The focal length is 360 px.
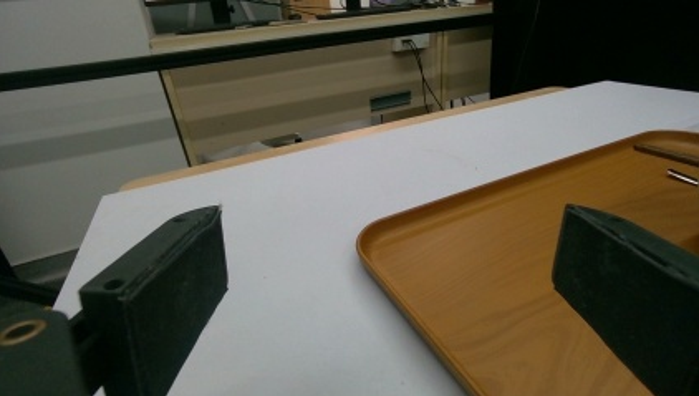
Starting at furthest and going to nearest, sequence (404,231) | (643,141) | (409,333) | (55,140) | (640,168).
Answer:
(55,140)
(643,141)
(640,168)
(404,231)
(409,333)

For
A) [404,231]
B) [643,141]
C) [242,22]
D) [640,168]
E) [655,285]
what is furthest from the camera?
[242,22]

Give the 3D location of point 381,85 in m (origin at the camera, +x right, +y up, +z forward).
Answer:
(0.140, 0.487, 1.555)

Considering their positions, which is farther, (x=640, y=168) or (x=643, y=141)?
(x=643, y=141)

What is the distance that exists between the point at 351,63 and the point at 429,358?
1.432 meters

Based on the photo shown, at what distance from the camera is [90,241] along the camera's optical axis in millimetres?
306

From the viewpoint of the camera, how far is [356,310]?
20.9 centimetres

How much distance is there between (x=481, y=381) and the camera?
0.160 metres

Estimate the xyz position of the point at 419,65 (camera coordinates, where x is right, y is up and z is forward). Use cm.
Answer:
(30.5, 57.5, 155.7)

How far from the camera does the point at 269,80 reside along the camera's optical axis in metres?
1.361

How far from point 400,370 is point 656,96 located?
0.600m

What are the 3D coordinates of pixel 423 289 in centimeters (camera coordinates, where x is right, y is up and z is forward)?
(4.4, -5.5, 21.6)

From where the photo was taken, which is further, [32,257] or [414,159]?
[32,257]

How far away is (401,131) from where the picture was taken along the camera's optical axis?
0.489 metres

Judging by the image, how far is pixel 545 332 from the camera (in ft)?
0.588

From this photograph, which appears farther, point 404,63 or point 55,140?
point 404,63

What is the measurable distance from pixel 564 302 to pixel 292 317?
151 mm

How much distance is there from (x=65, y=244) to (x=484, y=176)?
4.878ft

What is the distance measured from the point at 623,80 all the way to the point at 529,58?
346 millimetres

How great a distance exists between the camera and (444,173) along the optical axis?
0.361 metres

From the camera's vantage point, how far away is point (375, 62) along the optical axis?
4.917 ft

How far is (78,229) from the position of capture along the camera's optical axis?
127.1cm

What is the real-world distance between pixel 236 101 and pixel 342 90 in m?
0.430
